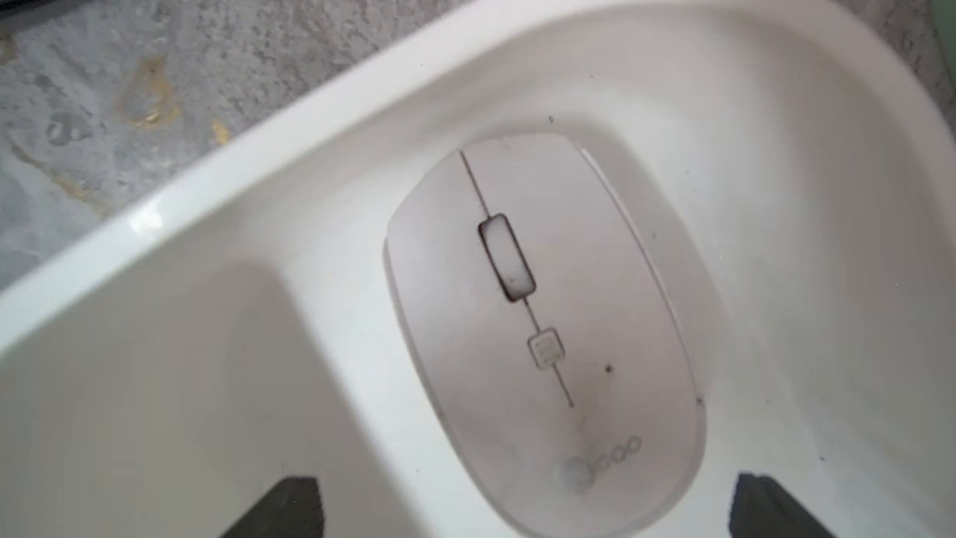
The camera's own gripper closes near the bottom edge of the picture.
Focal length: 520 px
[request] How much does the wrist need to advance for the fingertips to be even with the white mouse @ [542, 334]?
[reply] Roughly 48 mm ahead of the tips.
